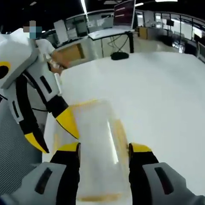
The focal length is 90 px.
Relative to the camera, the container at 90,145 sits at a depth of 19 centimeters.
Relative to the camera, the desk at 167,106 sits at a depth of 21 centimeters.
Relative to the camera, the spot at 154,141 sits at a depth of 16 centimeters.
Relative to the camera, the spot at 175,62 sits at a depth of 36 centimeters.
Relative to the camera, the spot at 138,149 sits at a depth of 8 centimeters.
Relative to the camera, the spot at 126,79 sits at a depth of 32 centimeters.
